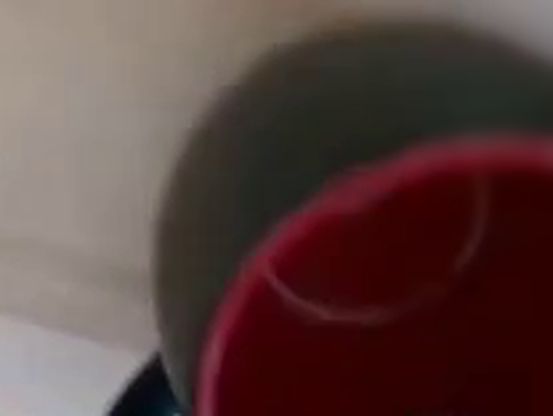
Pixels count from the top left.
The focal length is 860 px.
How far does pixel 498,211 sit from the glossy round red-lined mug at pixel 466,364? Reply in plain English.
The distance from the glossy round red-lined mug at pixel 466,364 to pixel 498,211 is 41 millimeters.
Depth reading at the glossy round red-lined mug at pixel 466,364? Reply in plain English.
The camera is separated from the glossy round red-lined mug at pixel 466,364 by 240 millimeters.
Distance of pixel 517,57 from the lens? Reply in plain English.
Relative to the camera, pixel 517,57 sits at a depth of 231 millimeters.
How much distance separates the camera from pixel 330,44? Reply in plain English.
The distance from the camera to pixel 330,44 is 226 millimeters.
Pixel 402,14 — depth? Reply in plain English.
The distance between the lens and pixel 402,14 is 225 millimeters.
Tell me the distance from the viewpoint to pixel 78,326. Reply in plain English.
Seen from the camera, pixel 78,326 lies at a depth of 245 millimeters.
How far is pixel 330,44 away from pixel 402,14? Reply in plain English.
The real-world distance between pixel 330,44 and pixel 402,14 is approximately 18 millimeters.
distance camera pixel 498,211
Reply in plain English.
The depth of pixel 498,211 is 239 millimeters.
